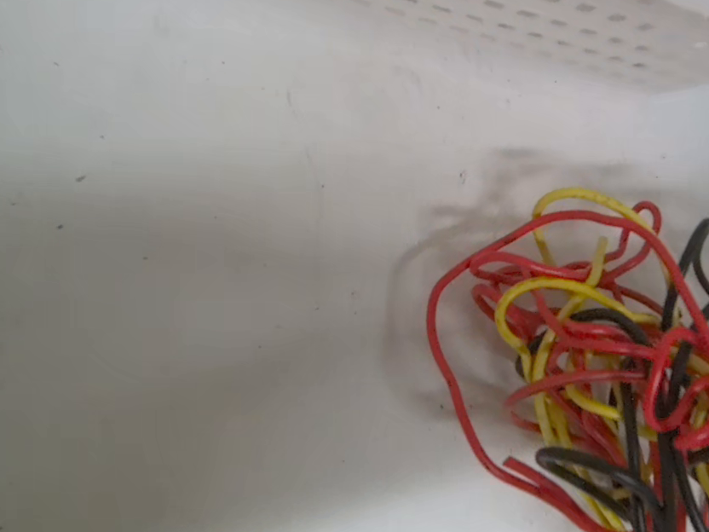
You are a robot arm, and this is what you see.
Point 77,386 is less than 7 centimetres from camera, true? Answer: No.
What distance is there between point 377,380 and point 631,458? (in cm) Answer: 7.7 centimetres.
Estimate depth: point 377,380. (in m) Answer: 0.176 metres.
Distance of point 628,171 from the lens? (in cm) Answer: 20.9 centimetres.
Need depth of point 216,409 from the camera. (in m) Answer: 0.166 metres.
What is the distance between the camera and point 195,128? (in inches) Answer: 7.0 inches.
